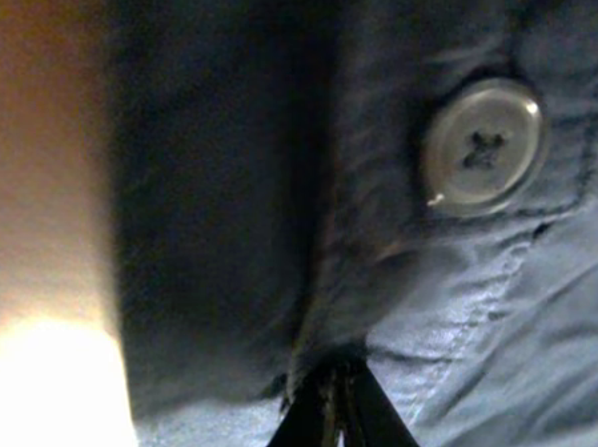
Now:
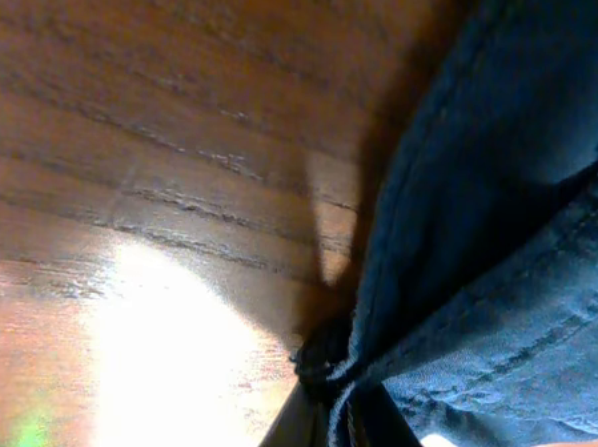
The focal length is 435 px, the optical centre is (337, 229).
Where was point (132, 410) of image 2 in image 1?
out of view
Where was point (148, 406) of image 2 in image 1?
out of view
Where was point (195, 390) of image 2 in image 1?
out of view
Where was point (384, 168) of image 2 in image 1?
moved
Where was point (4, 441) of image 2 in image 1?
out of view
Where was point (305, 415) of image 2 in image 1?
on the gripper
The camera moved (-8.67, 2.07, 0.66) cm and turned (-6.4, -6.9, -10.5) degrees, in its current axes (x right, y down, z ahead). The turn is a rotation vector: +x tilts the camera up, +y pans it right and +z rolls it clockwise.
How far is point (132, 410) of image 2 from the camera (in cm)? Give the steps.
In image 1: out of view, so can't triangulate
Depth ≈ 9.2 cm
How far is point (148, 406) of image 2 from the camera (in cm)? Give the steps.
In image 1: out of view, so can't triangulate
Depth ≈ 9.2 cm
